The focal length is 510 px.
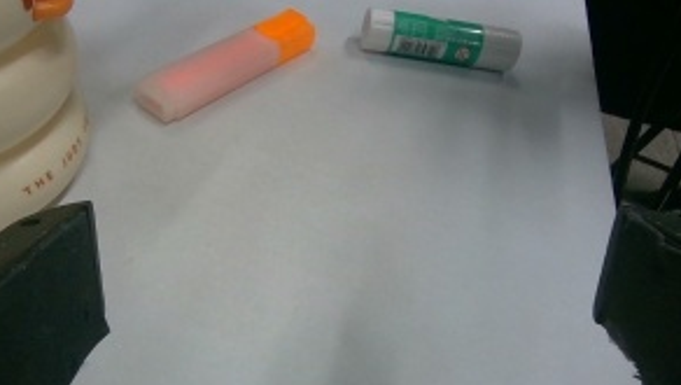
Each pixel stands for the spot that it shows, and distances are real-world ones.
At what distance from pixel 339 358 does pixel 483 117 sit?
0.591 feet

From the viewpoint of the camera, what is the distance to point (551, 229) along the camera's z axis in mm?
243

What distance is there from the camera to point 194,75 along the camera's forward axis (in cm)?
24.0

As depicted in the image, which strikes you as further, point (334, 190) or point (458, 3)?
point (458, 3)

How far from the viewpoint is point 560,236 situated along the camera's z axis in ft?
0.791

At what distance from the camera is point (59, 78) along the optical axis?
0.517 feet

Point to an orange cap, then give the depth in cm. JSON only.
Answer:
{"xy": [290, 33], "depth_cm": 28.5}

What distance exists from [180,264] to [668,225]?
148mm

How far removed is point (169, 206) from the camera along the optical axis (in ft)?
0.649

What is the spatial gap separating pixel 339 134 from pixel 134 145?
98 mm

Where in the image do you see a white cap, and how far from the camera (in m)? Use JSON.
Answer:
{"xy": [378, 31], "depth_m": 0.308}

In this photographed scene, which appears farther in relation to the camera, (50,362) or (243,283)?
(243,283)

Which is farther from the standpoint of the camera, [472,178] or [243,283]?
[472,178]

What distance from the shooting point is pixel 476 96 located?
31.2 centimetres

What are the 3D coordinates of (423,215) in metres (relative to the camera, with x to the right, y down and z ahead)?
(0.036, 0.011, 0.229)

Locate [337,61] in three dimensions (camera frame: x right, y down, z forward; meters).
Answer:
(-0.003, -0.077, 0.303)

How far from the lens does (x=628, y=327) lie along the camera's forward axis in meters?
0.086

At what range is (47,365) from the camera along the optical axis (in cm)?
7.1

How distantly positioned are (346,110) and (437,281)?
109mm
